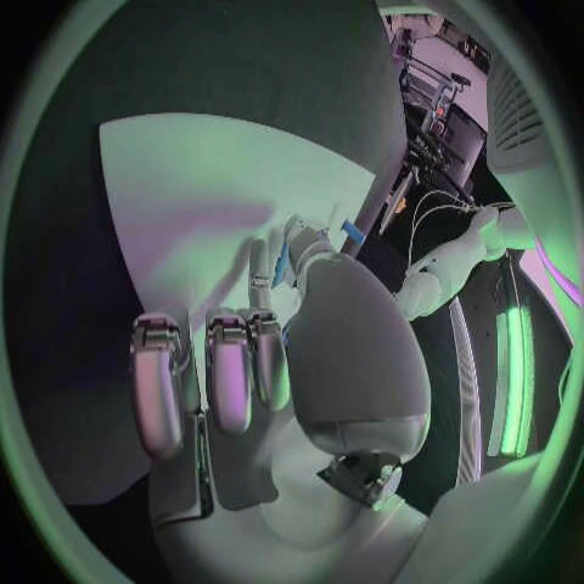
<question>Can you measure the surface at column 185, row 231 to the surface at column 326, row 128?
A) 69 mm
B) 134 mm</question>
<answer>B</answer>
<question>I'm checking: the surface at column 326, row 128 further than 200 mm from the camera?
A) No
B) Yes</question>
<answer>A</answer>
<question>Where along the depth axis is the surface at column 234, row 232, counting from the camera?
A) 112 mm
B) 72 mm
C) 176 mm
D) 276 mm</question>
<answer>A</answer>
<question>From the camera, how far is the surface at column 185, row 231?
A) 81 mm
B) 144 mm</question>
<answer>A</answer>
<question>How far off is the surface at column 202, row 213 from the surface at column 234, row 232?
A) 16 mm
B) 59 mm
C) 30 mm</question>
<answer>C</answer>
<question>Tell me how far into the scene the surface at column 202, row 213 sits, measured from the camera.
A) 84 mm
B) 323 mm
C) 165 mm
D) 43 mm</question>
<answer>A</answer>
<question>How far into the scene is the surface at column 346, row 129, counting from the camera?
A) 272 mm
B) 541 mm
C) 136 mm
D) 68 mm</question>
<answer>C</answer>
